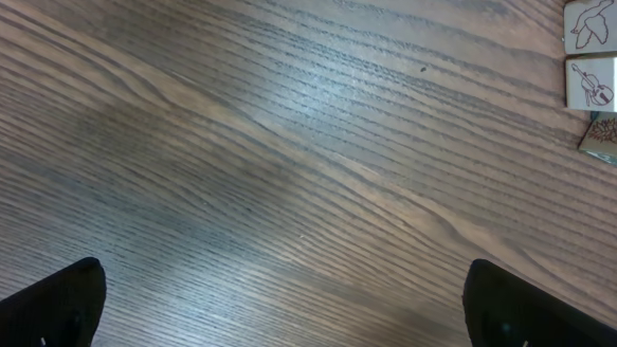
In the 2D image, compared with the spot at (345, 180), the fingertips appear lower.
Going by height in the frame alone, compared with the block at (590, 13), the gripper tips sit lower.
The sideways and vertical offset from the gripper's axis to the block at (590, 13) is 0.170 m to the right and 0.061 m up.
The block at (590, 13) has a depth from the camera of 0.186 m.
